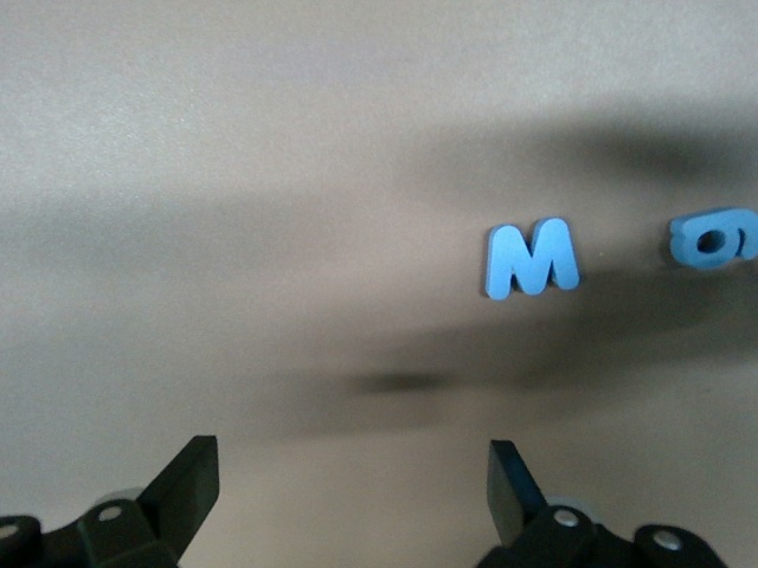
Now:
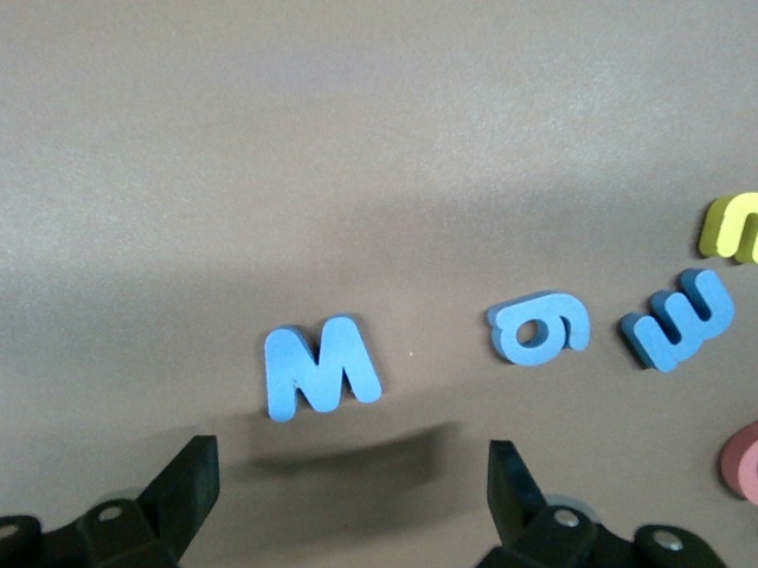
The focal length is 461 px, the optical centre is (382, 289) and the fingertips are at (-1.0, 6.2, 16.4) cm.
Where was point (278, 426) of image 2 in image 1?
[490, 304]
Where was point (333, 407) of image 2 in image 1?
[539, 291]
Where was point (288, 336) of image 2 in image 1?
[512, 231]
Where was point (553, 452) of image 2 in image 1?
[717, 337]
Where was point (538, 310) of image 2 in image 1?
[719, 222]
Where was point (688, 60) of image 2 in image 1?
out of view
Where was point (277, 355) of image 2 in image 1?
[502, 246]
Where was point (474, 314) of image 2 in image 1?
[660, 223]
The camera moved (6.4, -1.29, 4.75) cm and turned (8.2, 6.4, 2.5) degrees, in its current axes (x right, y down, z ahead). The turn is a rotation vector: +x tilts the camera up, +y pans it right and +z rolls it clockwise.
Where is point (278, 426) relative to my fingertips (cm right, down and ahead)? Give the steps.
In image 1: (490, 304)
Lens distortion: small
Corrected for the turn = (490, 304) rotated by (-8.2, -6.4, -2.5) degrees = (440, 366)
Parallax in x = 440 − 278 = 162 px
Pixels from centre = 440 − 382 = 58 px
Depth = (focal length × move right − pixels from centre × move ahead) ÷ parallax = (461 × 6.4 − 58 × 4.75) ÷ 162 = (2950.4 − 275.5) ÷ 162 = 2674.9 ÷ 162 = 16.5 cm
Right of the camera = (x − centre x) × depth ÷ focal length = (278 − 382) × 16.5 ÷ 461 = -3.7 cm
Down from the camera = (y − centre y) × depth ÷ focal length = (426 − 289) × 16.5 ÷ 461 = 4.9 cm
Offset = (right, down, depth) − fingertips = (-3.7, 4.9, 16.5) − (-1.0, 6.2, 16.4) = (-2.7, -1.3, 0.1) cm
Would closing now pinch that exact spot? maybe
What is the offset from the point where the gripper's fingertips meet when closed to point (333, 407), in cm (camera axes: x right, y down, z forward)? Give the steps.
In image 1: (539, 291)
Lens distortion: small
Corrected for the turn = (539, 291) rotated by (-8.2, -6.4, -2.5) degrees = (486, 351)
Parallax in x = 486 − 333 = 153 px
Pixels from centre = 486 − 382 = 104 px
Depth = (focal length × move right − pixels from centre × move ahead) ÷ parallax = (461 × 6.4 − 104 × 4.75) ÷ 153 = (2950.4 − 494) ÷ 153 = 2456.4 ÷ 153 = 16.1 cm
Right of the camera = (x − centre x) × depth ÷ focal length = (333 − 382) × 16.1 ÷ 461 = -1.7 cm
Down from the camera = (y − centre y) × depth ÷ focal length = (407 − 289) × 16.1 ÷ 461 = 4.1 cm
Offset = (right, down, depth) − fingertips = (-1.7, 4.1, 16.1) − (-1.0, 6.2, 16.4) = (-0.7, -2.1, -0.3) cm
Would closing now pinch that exact spot? no
